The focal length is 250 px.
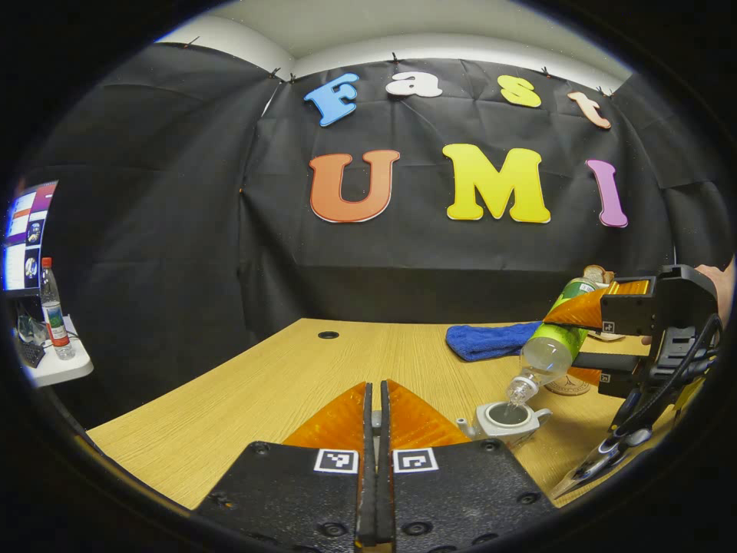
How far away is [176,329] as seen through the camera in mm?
533

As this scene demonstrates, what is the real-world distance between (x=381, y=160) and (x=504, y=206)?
422mm

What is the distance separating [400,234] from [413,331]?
0.316m

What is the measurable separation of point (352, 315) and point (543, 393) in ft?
1.904

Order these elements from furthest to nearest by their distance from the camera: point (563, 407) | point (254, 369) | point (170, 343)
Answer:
point (170, 343) → point (254, 369) → point (563, 407)

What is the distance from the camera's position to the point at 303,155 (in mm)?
773

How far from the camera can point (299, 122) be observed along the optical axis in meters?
0.775

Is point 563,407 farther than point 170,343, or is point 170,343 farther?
point 170,343

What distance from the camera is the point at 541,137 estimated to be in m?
0.574

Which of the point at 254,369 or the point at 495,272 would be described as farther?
the point at 495,272

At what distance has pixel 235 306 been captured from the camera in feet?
2.421

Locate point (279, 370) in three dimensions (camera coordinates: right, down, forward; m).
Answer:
(-0.153, 0.181, 0.371)

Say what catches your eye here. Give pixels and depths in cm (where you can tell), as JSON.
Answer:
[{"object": "round coaster", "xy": [569, 386], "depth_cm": 24.2}, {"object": "monitor", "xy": [25, 237]}, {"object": "white teapot", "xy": [507, 418], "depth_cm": 16.2}, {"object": "blue cloth", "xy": [490, 340], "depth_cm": 42.8}, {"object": "wooden table", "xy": [282, 383], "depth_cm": 32.6}, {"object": "bottle", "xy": [550, 352], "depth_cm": 15.8}]

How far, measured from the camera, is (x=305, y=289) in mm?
766

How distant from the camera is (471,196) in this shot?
66.0cm

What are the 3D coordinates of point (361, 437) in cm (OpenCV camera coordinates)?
(-0.4, 7.6, 8.1)

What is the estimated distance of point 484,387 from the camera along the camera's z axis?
0.313 m

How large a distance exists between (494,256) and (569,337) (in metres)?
0.537
